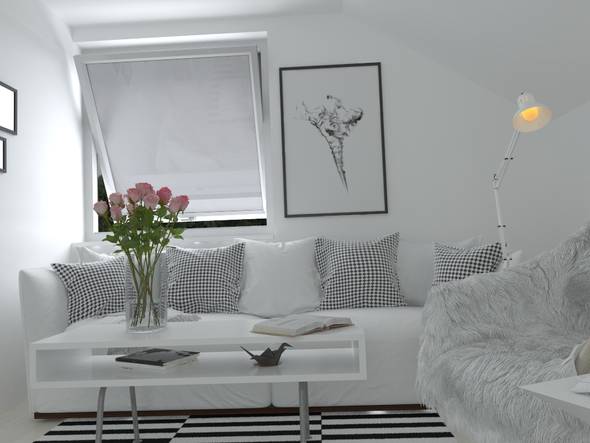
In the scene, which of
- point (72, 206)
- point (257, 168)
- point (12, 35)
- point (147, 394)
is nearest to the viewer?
point (147, 394)

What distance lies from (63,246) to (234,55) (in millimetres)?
1767

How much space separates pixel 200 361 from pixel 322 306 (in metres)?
1.03

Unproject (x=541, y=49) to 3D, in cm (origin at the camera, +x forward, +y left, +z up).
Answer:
(280, -135, 94)

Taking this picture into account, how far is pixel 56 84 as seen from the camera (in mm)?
3467

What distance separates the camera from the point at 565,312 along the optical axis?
1.80 meters

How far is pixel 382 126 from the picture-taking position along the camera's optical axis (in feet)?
11.8

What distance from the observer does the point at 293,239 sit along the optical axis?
3.59 m

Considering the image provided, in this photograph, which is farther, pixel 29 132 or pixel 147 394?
pixel 29 132

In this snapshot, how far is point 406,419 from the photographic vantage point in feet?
7.85

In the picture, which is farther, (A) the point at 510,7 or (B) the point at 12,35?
(B) the point at 12,35

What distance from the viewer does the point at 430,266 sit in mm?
3004

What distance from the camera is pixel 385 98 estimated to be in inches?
142

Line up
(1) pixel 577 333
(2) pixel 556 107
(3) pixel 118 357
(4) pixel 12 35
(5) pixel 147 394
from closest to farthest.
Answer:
(1) pixel 577 333 → (3) pixel 118 357 → (5) pixel 147 394 → (4) pixel 12 35 → (2) pixel 556 107

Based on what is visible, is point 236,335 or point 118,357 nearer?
point 236,335

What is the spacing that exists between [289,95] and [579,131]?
189cm

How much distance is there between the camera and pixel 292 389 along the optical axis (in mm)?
2474

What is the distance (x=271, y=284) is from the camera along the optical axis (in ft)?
9.84

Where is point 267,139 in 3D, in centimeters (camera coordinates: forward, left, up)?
(377, 21, 61)

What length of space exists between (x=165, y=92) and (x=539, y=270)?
2834 millimetres

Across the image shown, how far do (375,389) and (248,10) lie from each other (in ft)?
8.63

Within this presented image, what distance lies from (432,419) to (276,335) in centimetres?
104

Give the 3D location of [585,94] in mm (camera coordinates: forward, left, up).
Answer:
(2985, -1695, 742)
